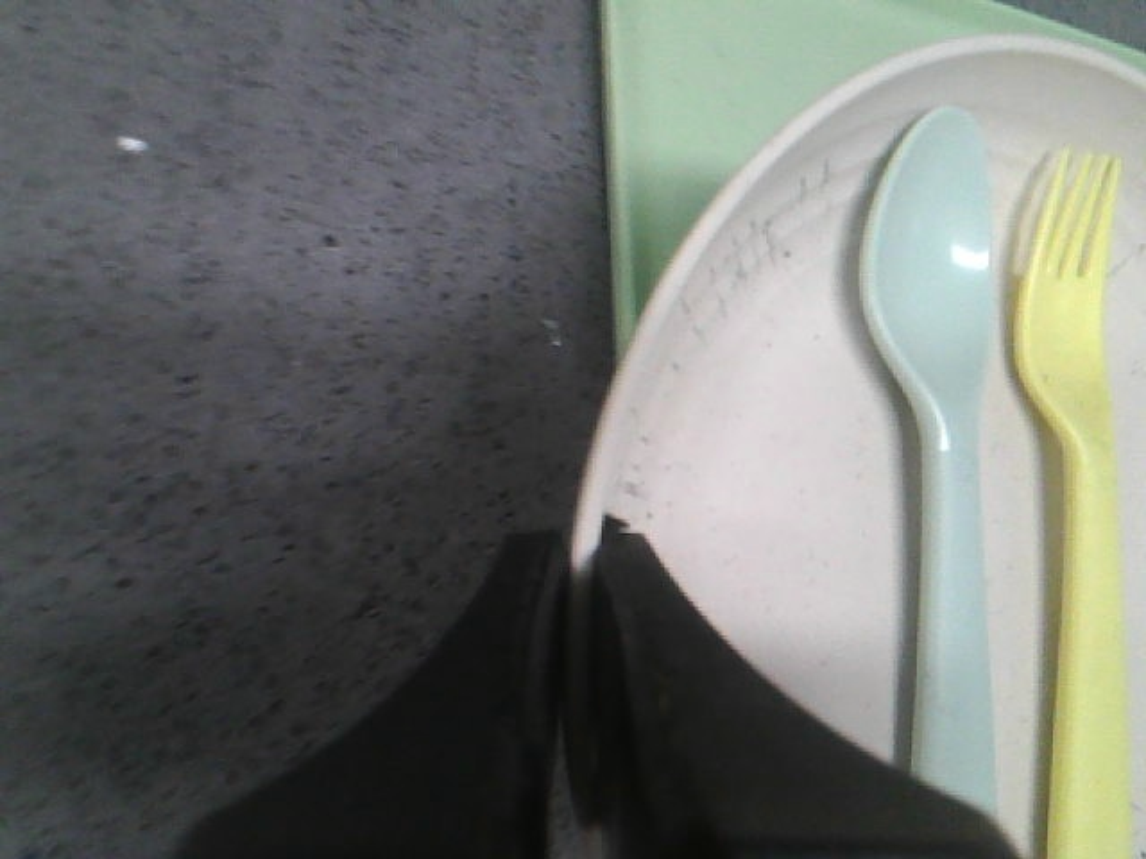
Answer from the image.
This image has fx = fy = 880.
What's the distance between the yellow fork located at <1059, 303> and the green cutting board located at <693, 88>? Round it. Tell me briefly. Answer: Around 14 centimeters, point to point.
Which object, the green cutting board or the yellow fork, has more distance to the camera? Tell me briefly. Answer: The more distant is the green cutting board.
